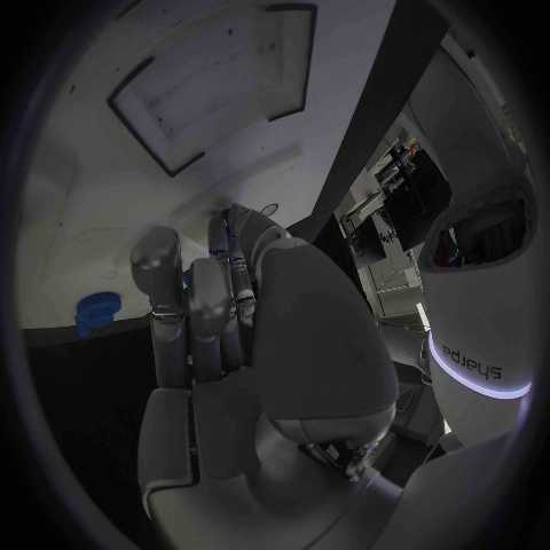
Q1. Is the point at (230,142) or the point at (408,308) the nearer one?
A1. The point at (230,142).

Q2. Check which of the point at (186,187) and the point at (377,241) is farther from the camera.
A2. The point at (377,241).

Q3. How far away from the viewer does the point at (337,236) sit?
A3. ~1379 mm.

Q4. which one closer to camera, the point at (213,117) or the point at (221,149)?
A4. The point at (213,117).

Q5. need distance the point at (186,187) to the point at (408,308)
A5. ~4497 mm.

